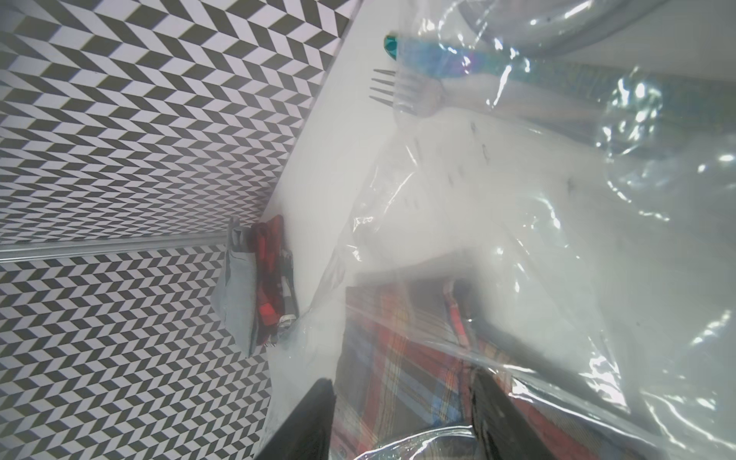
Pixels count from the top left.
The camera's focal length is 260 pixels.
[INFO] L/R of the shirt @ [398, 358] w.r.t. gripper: Right
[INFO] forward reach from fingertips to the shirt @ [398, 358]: 0.085 metres
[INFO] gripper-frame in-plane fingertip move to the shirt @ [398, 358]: 0.021 metres to the right, 0.093 metres down
